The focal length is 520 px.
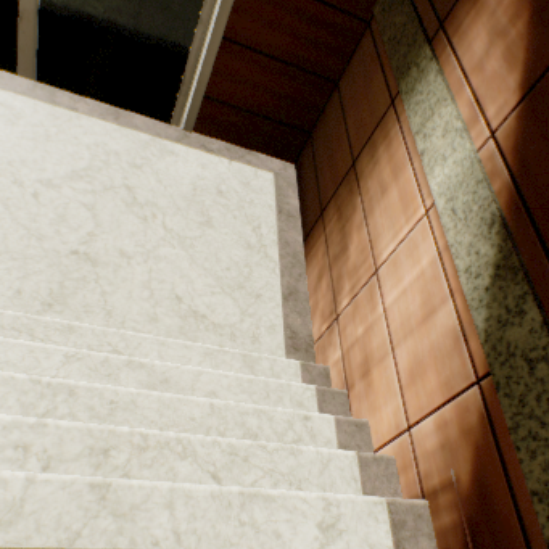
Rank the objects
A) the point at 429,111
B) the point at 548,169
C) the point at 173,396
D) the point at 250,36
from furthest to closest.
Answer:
the point at 250,36
the point at 429,111
the point at 173,396
the point at 548,169

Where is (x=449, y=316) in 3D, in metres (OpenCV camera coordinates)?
(0.81, 0.20, 2.34)

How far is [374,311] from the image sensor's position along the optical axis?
2987 millimetres

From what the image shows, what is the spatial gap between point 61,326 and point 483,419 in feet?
7.16

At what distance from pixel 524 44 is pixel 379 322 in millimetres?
1483

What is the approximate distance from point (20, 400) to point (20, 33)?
10.3ft

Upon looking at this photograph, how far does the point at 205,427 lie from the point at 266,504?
1.93ft

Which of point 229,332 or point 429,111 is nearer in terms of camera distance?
point 429,111

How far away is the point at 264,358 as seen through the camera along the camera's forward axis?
3203 millimetres

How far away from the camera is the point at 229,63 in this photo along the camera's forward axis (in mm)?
4211

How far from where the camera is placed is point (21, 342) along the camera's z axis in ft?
8.19

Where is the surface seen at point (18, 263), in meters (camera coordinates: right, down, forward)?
(-1.54, -0.05, 3.17)

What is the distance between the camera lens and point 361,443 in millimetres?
2656

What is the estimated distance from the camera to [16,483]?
1.64 m

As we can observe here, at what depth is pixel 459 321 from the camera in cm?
228

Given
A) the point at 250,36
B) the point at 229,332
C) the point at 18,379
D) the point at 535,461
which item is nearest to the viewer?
the point at 535,461

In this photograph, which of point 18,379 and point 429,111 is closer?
point 18,379

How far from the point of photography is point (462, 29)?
2.82 metres

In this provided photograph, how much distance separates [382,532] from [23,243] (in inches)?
105

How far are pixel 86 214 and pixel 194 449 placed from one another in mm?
2102

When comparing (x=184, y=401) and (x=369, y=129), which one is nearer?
(x=184, y=401)

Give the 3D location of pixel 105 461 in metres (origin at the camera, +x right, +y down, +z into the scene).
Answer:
(-0.65, 0.73, 1.95)

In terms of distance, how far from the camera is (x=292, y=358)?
3511mm
